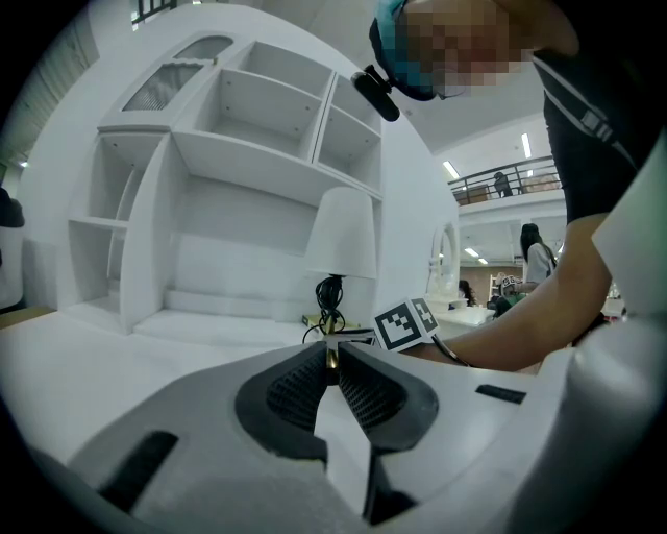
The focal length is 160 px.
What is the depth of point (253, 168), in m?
0.41
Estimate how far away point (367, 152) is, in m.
0.63
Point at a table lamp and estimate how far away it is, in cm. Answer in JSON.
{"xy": [341, 243], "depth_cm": 25.9}
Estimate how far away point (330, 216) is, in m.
0.27
